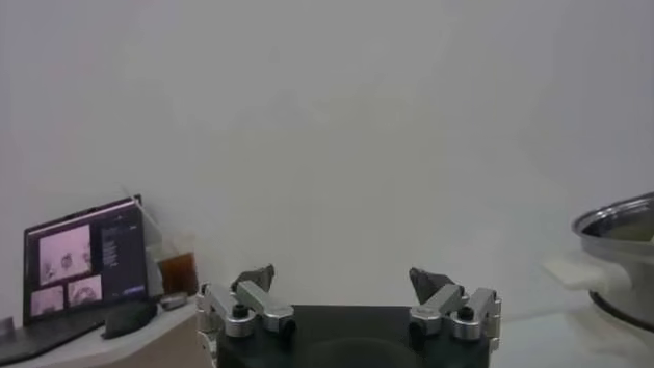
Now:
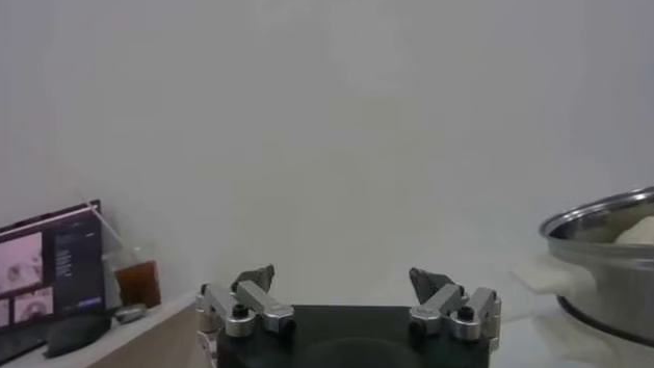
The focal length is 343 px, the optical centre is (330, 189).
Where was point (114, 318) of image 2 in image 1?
[160, 305]
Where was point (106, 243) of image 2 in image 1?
[148, 236]
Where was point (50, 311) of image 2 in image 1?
[99, 297]
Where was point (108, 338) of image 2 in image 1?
[157, 322]
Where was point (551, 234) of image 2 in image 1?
[584, 231]
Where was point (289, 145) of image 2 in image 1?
[319, 141]
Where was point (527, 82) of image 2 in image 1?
[560, 77]
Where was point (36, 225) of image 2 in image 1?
[85, 218]
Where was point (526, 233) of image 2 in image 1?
[557, 229]
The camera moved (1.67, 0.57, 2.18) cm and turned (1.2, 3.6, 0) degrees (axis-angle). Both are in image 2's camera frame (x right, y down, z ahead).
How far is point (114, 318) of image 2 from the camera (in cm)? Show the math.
In image 1: (160, 305)
Lens distortion: small
With the camera's turn undone = (160, 305) rotated by (-1.2, -3.6, 0) degrees = (131, 317)
Disparity in x = 131 - 114 = 17 px
Pixels from centre = 131 - 330 = -199 px
Depth = (focal length * move right - pixels from centre * move ahead) / disparity = (343 * 1.67 - (-199) * 2.18) / 17 = (572.81 - (-433.82)) / 17 = 1006.63 / 17 = 59.2 cm
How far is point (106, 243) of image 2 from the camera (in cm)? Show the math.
In image 1: (148, 236)
Lens distortion: small
With the camera's turn undone = (148, 236) rotated by (-1.2, -3.6, 0) degrees = (119, 245)
Disparity in x = 119 - 106 = 13 px
Pixels from centre = 119 - 330 = -211 px
Depth = (focal length * move right - pixels from centre * move ahead) / disparity = (343 * 1.67 - (-211) * 2.18) / 13 = (572.81 - (-459.98)) / 13 = 1032.79 / 13 = 79.4 cm
